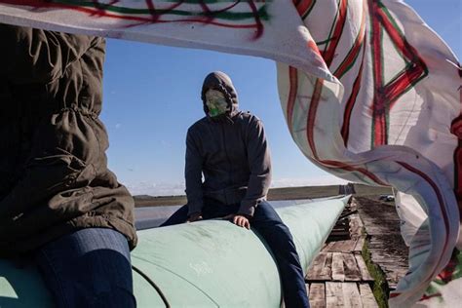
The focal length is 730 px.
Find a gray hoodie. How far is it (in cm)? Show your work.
Pixel: (226, 155)
Opposite edges: (221, 72), (238, 212)
Span in pixels = sqrt((238 - 221)**2 + (212 - 72)**2) = 141 px
Actual span ~ 75.0 cm
Distance = focal length * actual span / span in pixels = 730 * 75.0 / 141 = 388.3 cm
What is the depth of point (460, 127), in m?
2.464
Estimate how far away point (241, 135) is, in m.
3.816
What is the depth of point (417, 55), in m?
2.504
